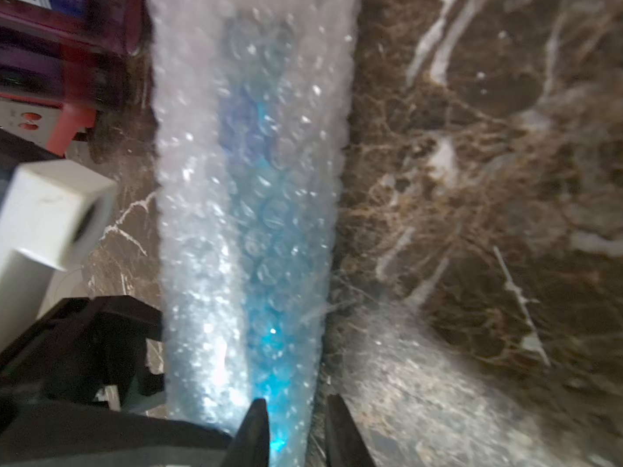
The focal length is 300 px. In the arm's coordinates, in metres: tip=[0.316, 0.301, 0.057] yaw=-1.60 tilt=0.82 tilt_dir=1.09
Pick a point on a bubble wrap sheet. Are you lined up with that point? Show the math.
Bubble wrap sheet: pixel (252, 53)
Where the gripper would land if lowered straight down: (371, 359)
Offset right in the picture ≈ -0.013 m
Offset up in the picture ≈ 0.103 m
Picture right, in the arm's axes = (cos(yaw), sin(yaw)) = (cos(-1.60), sin(-1.60)) = (-0.029, -1.000)
Picture up, in the arm's axes = (-sin(yaw), cos(yaw)) = (1.000, -0.029)
Move = offset right × picture right + offset up × picture up = -0.013 × (-0.029, -1.000) + 0.103 × (1.000, -0.029) = (0.103, 0.010) m
New position = tip + move = (0.316, 0.301) + (0.103, 0.010) = (0.419, 0.311) m
Distance to move = √(0.103² + 0.010²) = 0.103 m
Lined up (within 0.02 m)? 0.103 ≥ 0.02, so no
